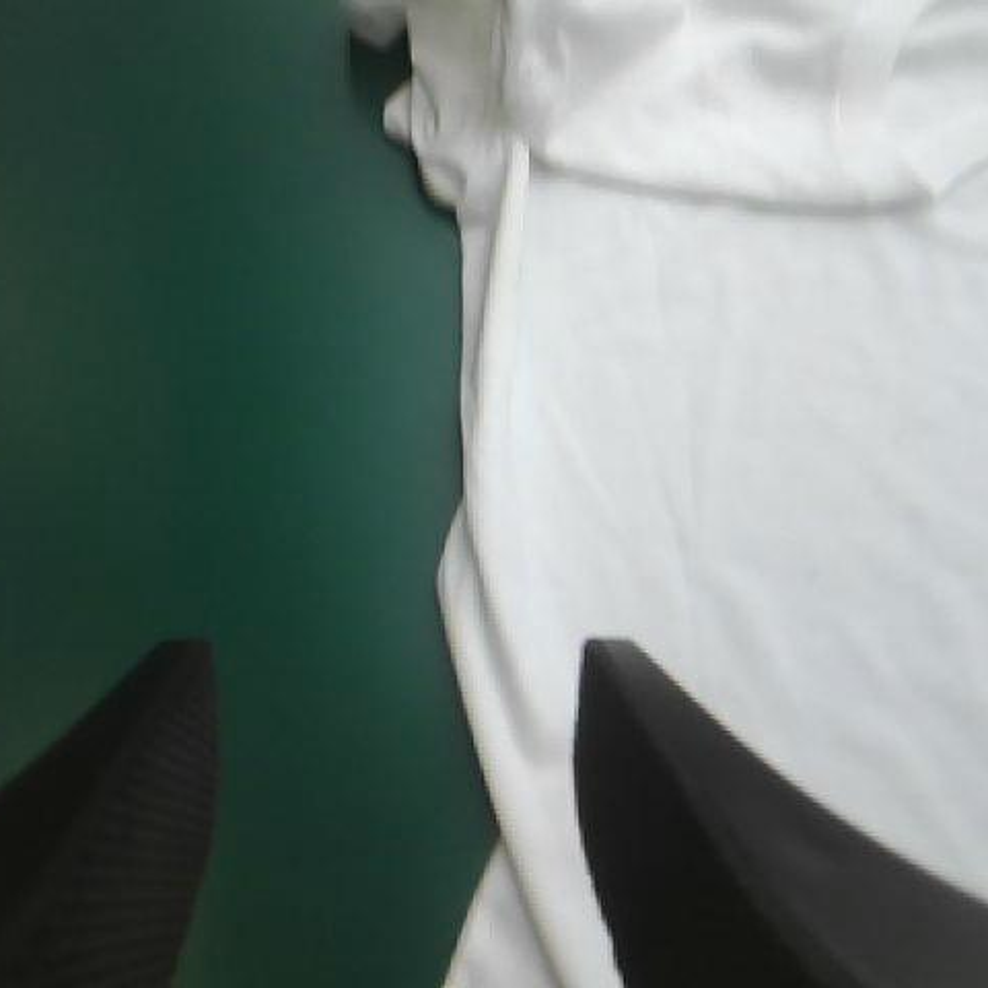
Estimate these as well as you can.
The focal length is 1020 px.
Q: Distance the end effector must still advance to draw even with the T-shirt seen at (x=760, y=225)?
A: 32.6 centimeters
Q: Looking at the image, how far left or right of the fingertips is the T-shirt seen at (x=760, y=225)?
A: 15.3 centimeters right
